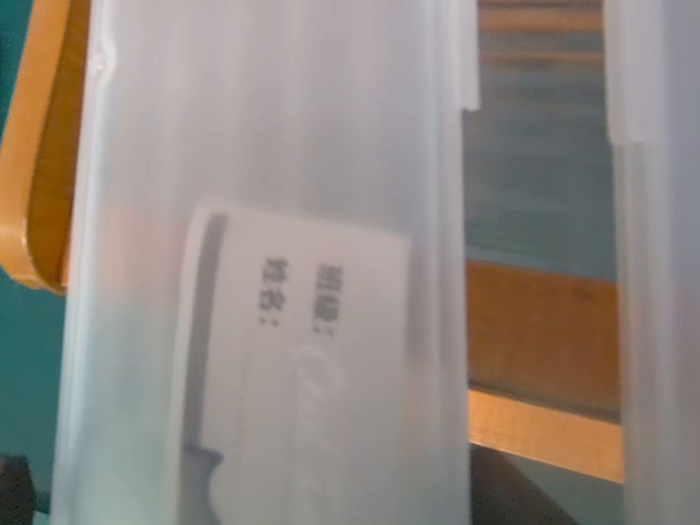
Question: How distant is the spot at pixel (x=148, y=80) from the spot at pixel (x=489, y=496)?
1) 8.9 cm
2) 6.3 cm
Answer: 1

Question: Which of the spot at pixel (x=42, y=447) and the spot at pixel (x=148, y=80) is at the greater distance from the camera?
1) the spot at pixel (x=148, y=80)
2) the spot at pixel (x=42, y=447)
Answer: 2

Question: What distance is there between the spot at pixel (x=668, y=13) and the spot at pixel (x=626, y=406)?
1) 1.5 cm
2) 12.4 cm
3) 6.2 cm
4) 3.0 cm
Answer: 3

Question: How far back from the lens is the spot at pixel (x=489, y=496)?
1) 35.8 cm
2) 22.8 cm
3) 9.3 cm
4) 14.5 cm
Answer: 3

